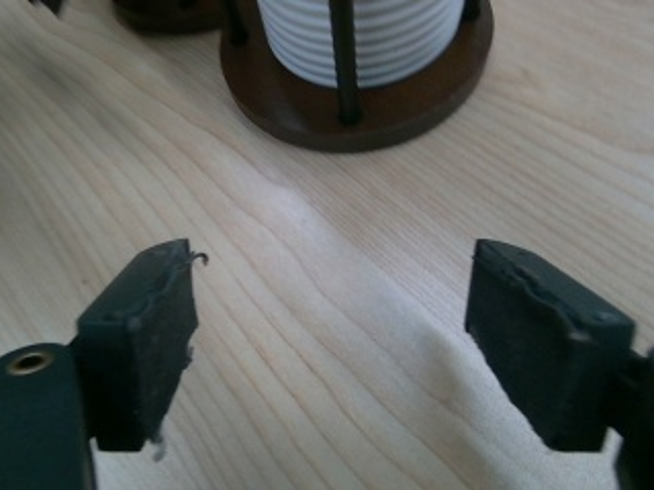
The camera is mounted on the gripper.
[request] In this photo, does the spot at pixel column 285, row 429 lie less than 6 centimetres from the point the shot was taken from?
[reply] No
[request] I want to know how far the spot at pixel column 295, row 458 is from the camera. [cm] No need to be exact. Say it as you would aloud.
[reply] Thirteen centimetres
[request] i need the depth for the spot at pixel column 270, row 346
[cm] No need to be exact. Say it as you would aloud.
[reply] Fourteen centimetres
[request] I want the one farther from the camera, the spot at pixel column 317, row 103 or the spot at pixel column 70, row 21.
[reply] The spot at pixel column 70, row 21
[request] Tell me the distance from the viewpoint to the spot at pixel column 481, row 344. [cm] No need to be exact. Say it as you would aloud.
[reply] Ten centimetres
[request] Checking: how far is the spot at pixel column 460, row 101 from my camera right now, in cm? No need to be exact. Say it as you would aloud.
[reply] Seventeen centimetres
